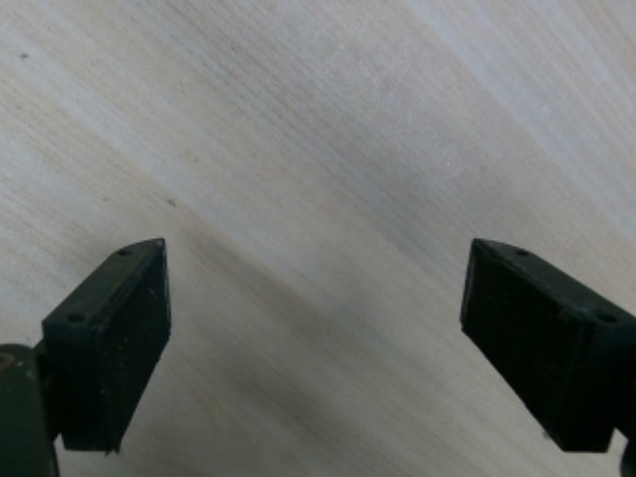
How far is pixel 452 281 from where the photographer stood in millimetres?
135

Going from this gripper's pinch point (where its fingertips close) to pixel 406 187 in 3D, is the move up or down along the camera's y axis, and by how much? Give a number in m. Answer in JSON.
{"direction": "up", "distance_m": 0.021}

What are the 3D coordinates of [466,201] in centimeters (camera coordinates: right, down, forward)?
(4.4, -1.1, 13.3)

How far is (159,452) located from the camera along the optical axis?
11.7cm

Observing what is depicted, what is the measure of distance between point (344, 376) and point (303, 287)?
31mm

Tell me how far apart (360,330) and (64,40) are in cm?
10.9

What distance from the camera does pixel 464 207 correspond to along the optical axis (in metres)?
0.133

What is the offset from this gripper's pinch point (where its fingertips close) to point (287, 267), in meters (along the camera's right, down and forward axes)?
(-0.007, 0.002, 0.008)

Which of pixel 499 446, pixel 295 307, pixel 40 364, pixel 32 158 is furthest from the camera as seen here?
pixel 499 446

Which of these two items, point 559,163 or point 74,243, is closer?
point 74,243

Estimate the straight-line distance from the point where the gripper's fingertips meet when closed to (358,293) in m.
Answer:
0.022

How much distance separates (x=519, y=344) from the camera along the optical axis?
0.082m

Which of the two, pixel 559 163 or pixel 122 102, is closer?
pixel 122 102

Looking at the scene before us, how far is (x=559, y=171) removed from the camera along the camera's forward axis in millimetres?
140

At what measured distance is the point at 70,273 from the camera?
105 millimetres

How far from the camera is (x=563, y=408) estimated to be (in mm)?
72

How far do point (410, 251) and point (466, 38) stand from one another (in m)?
0.063

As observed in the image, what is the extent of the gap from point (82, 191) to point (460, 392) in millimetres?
126

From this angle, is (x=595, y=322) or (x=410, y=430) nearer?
(x=595, y=322)

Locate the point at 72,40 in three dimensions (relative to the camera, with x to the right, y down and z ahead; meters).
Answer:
(-0.059, -0.048, 0.099)

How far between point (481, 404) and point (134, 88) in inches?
5.50

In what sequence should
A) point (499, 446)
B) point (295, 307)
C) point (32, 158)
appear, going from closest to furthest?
point (32, 158), point (295, 307), point (499, 446)

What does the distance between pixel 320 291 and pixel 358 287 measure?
11mm

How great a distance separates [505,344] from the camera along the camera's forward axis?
8.6cm

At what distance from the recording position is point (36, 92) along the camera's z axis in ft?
0.321

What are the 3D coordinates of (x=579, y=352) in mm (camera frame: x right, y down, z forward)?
(39, 17, 68)

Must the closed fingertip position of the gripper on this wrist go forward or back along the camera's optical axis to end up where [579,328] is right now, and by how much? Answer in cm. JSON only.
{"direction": "back", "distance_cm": 4.5}
